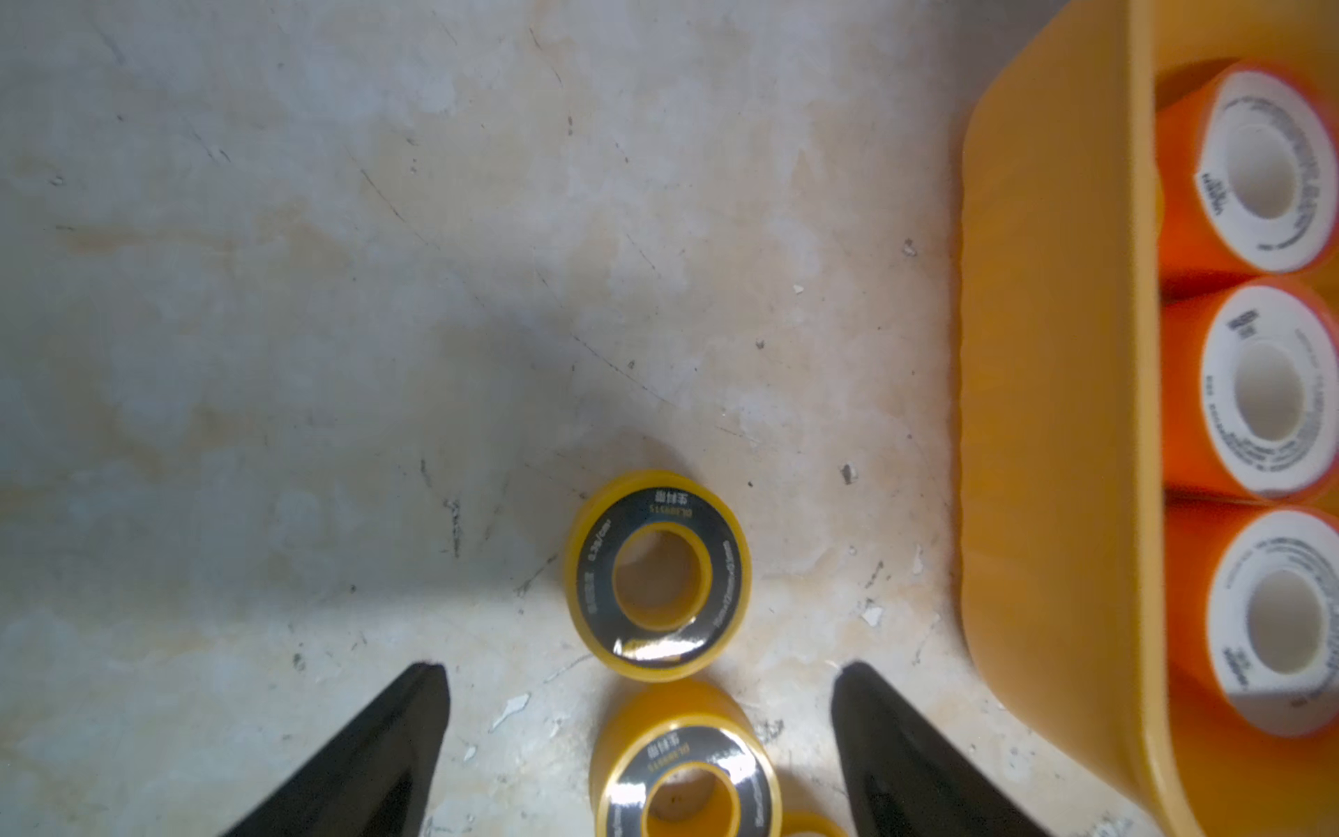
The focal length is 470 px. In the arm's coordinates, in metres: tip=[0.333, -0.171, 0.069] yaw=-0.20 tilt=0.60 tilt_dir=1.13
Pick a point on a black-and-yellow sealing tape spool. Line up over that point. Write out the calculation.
Black-and-yellow sealing tape spool: at (653, 643)
Going straight down, the gripper lands at: (628, 627)
Error right in the picture ≈ 0.006 m
Error up in the picture ≈ -0.005 m
Picture right, in the arm's axes = (cos(yaw), sin(yaw)) = (cos(-0.20), sin(-0.20)) = (0.980, -0.199)
Picture up, in the arm's axes = (-sin(yaw), cos(yaw)) = (0.199, 0.980)
Move = error right · picture right + error up · picture up = 0.006 · (0.980, -0.199) + (-0.005) · (0.199, 0.980) = (0.005, -0.006) m
New position = tip + move = (0.333, -0.171) + (0.005, -0.006) = (0.338, -0.177) m
Length of the move = √(0.005² + (-0.006)²) = 0.008 m
Already lined up (within 0.02 m)? 0.008 < 0.02, so yes
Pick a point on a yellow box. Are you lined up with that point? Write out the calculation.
Yellow box: at (1062, 463)
Going straight down, the gripper lands at: (628, 627)
Error right in the picture ≈ 0.108 m
Error up in the picture ≈ 0.042 m
Picture right, in the arm's axes = (cos(yaw), sin(yaw)) = (cos(-0.20), sin(-0.20)) = (0.980, -0.199)
Picture up, in the arm's axes = (-sin(yaw), cos(yaw)) = (0.199, 0.980)
Move = error right · picture right + error up · picture up = 0.108 · (0.980, -0.199) + 0.042 · (0.199, 0.980) = (0.114, 0.020) m
New position = tip + move = (0.333, -0.171) + (0.114, 0.020) = (0.447, -0.151) m
Length of the move = √(0.114² + 0.020²) = 0.116 m
Lined up (within 0.02 m)? 0.116 ≥ 0.02, so no
